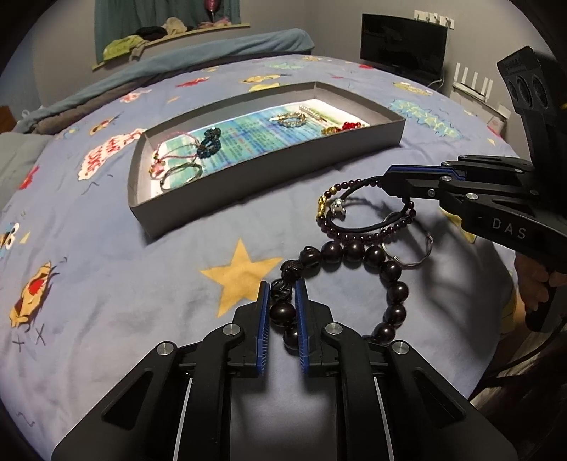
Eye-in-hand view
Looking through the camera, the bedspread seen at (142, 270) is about 5.3 inches away.
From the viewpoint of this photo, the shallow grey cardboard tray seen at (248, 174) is 6.3 inches away.
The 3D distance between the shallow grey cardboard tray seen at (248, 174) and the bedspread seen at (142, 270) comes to 4.3 inches.
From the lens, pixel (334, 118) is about 10.7 inches away.
